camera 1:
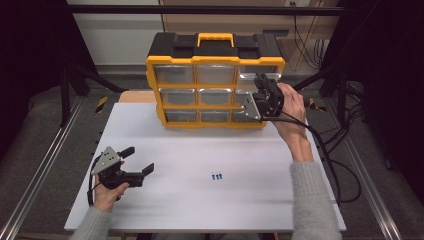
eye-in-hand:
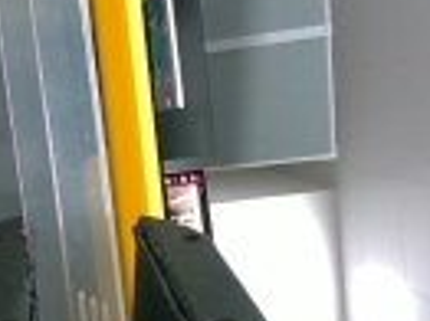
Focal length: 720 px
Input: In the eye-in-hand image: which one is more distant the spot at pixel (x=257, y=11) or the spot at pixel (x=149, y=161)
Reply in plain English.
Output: It would be the spot at pixel (x=257, y=11).
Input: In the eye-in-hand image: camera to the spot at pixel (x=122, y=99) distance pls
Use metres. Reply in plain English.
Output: That's 0.14 m.
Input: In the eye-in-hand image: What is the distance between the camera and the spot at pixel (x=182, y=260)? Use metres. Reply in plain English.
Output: That's 0.09 m.
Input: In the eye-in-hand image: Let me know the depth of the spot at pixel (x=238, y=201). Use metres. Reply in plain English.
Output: That's 3.50 m.
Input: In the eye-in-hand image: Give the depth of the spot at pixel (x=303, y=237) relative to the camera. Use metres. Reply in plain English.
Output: I'd say 3.57 m.
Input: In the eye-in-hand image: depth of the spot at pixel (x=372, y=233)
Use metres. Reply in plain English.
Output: I'd estimate 3.15 m.
